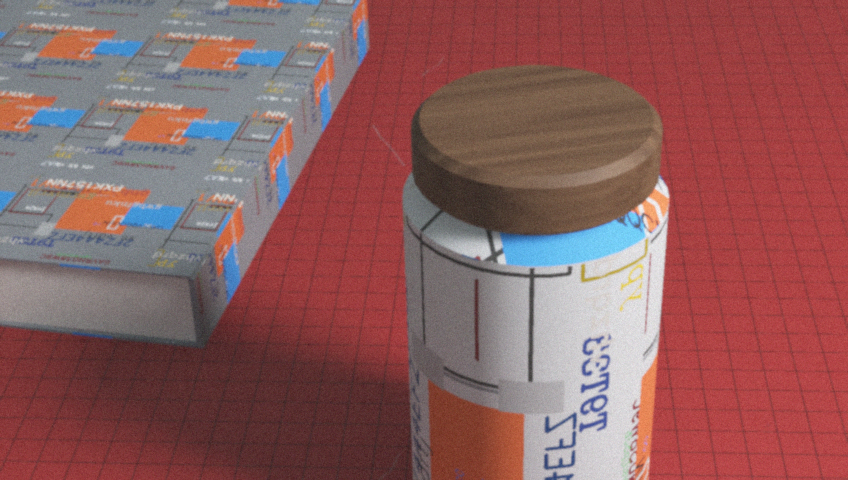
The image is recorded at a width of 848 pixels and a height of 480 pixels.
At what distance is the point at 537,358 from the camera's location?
33.5 centimetres

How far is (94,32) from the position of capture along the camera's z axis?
0.60 metres

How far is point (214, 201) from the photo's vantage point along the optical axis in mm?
484

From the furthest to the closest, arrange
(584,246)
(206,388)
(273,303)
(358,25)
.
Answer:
(358,25) → (273,303) → (206,388) → (584,246)

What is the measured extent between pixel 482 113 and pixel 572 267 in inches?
1.68

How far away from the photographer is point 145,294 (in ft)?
1.50

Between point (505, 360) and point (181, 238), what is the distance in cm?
16.3

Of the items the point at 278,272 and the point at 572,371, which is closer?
the point at 572,371

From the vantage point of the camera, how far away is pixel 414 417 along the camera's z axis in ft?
1.22

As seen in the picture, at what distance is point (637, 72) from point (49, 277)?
267 mm

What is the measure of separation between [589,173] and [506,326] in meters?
0.04

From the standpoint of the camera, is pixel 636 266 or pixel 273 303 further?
pixel 273 303

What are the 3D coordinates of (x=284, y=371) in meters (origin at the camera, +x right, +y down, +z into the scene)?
(-0.042, 0.040, 0.452)

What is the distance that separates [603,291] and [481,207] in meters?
0.03

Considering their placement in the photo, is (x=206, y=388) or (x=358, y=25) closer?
(x=206, y=388)

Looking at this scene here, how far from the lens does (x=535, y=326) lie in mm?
330

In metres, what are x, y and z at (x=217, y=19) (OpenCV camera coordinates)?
(-0.084, -0.089, 0.605)

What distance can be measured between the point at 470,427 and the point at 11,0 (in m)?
0.36

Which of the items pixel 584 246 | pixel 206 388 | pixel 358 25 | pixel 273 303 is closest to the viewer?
pixel 584 246

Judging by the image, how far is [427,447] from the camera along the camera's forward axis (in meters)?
0.37

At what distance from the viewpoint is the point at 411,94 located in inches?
23.76

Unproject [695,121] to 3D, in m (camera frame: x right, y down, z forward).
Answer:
(0.105, -0.046, 0.578)

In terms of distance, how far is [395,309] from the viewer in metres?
0.48
